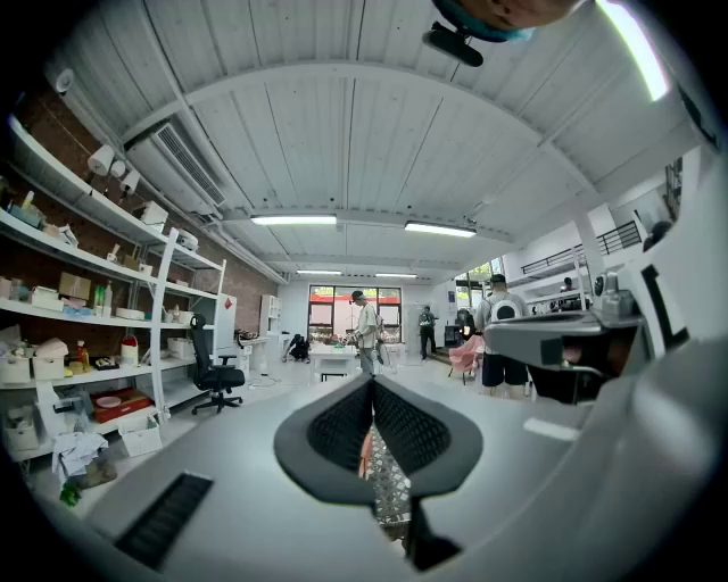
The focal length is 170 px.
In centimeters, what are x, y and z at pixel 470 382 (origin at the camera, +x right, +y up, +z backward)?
(188.3, -172.2, -264.3)

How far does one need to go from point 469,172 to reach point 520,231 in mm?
2161

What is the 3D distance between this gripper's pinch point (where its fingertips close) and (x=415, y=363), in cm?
493.6

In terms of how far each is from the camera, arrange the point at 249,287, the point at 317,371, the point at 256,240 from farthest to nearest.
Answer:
1. the point at 249,287
2. the point at 256,240
3. the point at 317,371

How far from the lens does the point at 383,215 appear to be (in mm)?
2571

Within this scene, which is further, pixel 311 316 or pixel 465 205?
pixel 311 316

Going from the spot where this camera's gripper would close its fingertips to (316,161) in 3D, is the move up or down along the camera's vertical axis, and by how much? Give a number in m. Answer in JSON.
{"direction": "up", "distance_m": 1.516}

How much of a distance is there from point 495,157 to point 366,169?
4.986ft

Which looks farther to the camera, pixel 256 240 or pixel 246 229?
pixel 256 240

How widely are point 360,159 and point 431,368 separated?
4361mm

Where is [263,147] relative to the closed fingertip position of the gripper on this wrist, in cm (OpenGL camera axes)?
(-113.2, 158.7, -125.2)

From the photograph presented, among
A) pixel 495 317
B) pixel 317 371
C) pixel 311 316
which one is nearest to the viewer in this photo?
pixel 495 317

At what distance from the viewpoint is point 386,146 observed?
1.48 metres

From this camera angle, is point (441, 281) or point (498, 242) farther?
point (441, 281)

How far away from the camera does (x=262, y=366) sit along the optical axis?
335.9 cm

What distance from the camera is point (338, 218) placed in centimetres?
246.9

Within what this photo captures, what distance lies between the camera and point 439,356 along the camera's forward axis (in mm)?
4774

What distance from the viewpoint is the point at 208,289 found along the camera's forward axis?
240.2cm

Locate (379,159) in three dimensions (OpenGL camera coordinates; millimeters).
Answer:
(131, 1456, -1656)

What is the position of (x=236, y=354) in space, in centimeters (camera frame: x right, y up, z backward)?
(-242.7, -120.5, -259.7)

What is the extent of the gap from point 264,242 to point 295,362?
10.682 ft

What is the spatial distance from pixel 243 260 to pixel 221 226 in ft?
4.42

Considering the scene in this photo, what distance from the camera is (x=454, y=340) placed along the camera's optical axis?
5537mm

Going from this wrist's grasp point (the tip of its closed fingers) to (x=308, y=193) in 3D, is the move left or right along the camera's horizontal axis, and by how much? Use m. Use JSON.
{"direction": "left", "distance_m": 0.840}

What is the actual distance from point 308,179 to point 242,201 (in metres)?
1.14

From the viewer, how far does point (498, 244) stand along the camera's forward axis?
10.523 feet

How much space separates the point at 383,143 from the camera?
4.769 feet
